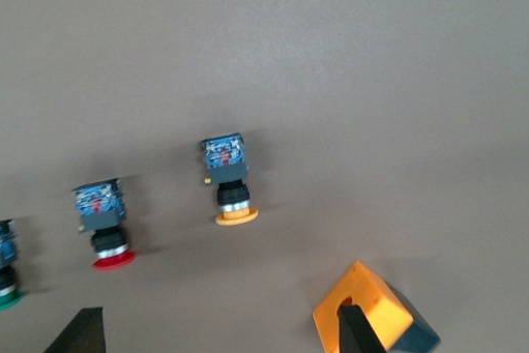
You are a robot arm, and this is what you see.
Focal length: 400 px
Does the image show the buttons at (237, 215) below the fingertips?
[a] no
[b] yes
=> a
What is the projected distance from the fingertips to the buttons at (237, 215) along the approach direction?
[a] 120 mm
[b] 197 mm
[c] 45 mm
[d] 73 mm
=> b
